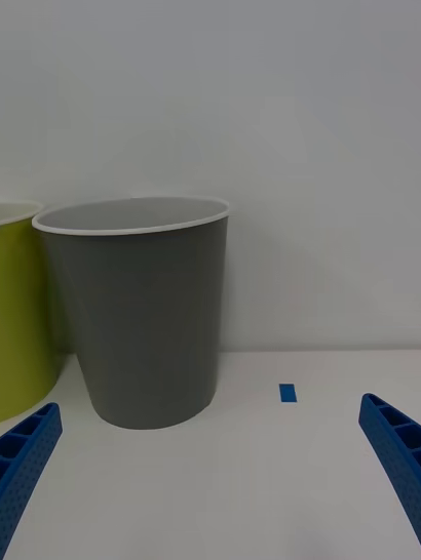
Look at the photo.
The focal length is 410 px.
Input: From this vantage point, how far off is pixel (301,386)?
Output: Roughly 513 mm from the viewpoint.
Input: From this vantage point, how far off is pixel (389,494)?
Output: Roughly 350 mm from the viewpoint.
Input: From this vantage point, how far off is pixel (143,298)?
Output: Roughly 374 mm from the viewpoint.
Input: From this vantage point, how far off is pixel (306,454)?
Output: Roughly 400 mm from the viewpoint.
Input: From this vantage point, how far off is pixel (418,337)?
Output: Roughly 586 mm from the viewpoint.
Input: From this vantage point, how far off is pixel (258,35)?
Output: Roughly 458 mm from the viewpoint.
